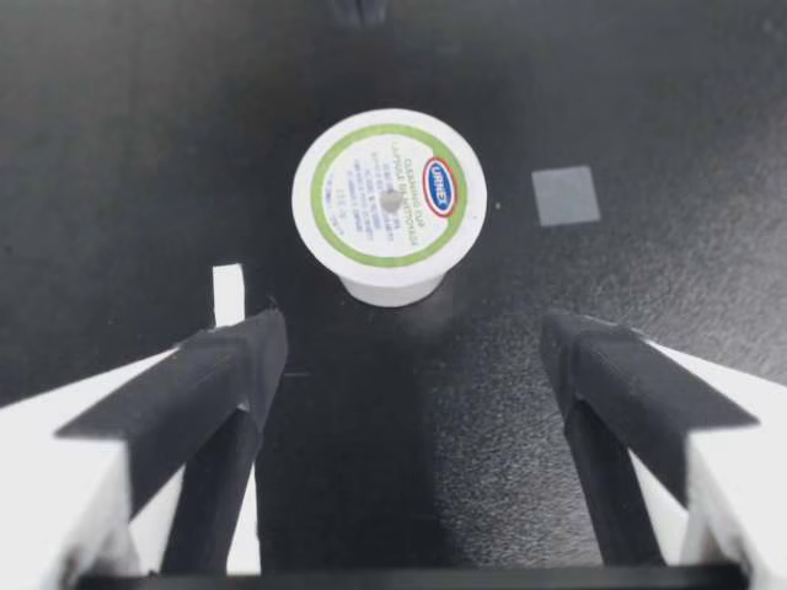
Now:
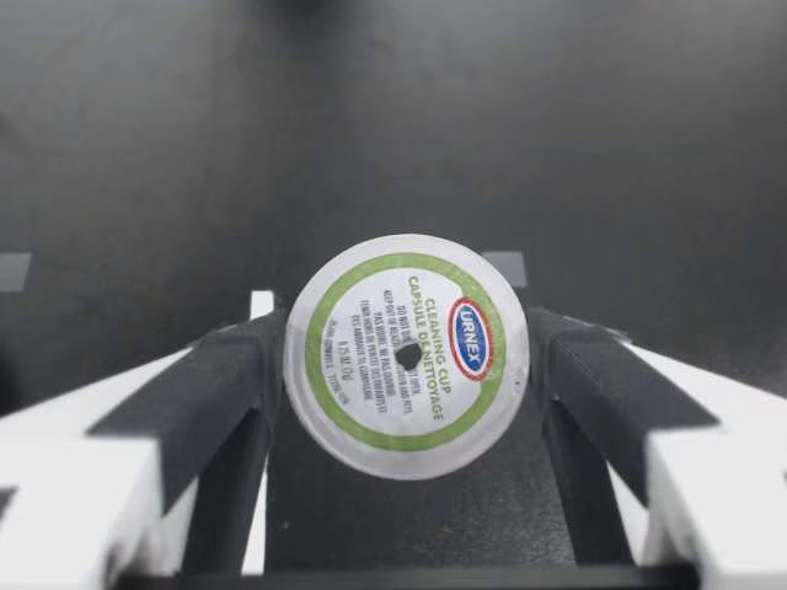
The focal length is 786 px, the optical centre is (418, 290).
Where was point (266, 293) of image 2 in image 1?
[232, 267]
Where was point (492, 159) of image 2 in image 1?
[541, 22]
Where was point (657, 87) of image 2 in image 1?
out of view
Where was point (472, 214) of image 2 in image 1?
[517, 116]
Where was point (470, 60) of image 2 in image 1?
out of view
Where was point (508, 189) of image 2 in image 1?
[567, 70]
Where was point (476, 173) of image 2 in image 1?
[519, 49]
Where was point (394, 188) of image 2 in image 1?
[400, 86]
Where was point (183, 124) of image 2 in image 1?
[90, 17]
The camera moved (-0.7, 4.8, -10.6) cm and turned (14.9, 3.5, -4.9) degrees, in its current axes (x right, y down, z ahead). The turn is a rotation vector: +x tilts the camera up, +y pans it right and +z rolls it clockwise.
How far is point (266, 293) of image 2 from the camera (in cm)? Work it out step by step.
In image 1: (232, 267)
Lens distortion: small
With the camera's turn undone = (232, 267) rotated by (-14.9, -3.5, 4.9) degrees = (169, 457)
Parallax in y = 457 - 293 = 164 px
Pixels from centre = 457 - 290 = 167 px
Depth = (focal length × move down - pixels from centre × move ahead) / parallax = (786 × 4.8 - 167 × (-10.6)) / 164 = (3772.8 - (-1770.2)) / 164 = 5543 / 164 = 33.8 cm
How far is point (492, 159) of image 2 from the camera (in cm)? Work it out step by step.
In image 1: (541, 22)
Lens distortion: small
With the camera's turn undone = (541, 22) rotated by (-14.9, -3.5, 4.9) degrees = (500, 246)
Parallax in y = 246 - 159 = 87 px
Pixels from centre = 246 - 290 = -44 px
Depth = (focal length × move down - pixels from centre × move ahead) / parallax = (786 × 4.8 - (-44) × (-10.6)) / 87 = (3772.8 - 466.4) / 87 = 3306.4 / 87 = 38.0 cm
